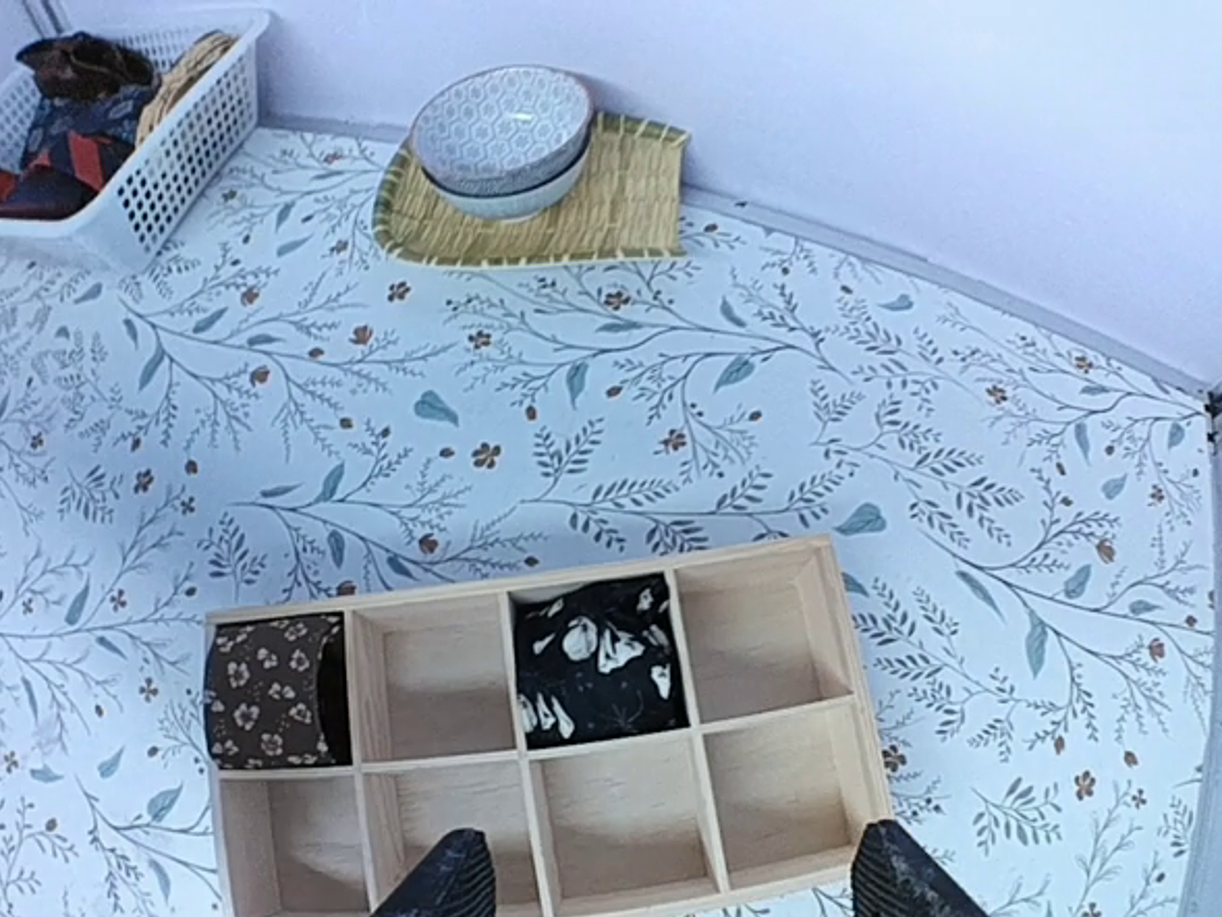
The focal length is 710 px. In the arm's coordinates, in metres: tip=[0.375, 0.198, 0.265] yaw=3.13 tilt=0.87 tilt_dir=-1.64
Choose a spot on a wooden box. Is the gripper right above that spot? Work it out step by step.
Wooden box: at (747, 803)
Going straight down, the gripper lands at: (643, 814)
Gap right in the picture ≈ 0.052 m
Gap up in the picture ≈ 0.004 m
Picture right, in the arm's axes = (cos(yaw), sin(yaw)) = (cos(3.13), sin(3.13)) = (-1.000, 0.012)
Picture up, in the arm's axes = (-sin(yaw), cos(yaw)) = (-0.012, -1.000)
Move = gap right × picture right + gap up × picture up = 0.052 × (-1.000, 0.012) + 0.004 × (-0.012, -1.000) = (-0.052, -0.003) m
Goal = tip + move = (0.375, 0.198) + (-0.052, -0.003) = (0.323, 0.195) m
Length of the move = √((-0.052)² + (-0.003)²) = 0.052 m
Lined up (within 0.02 m)? 0.052 ≥ 0.02, so no
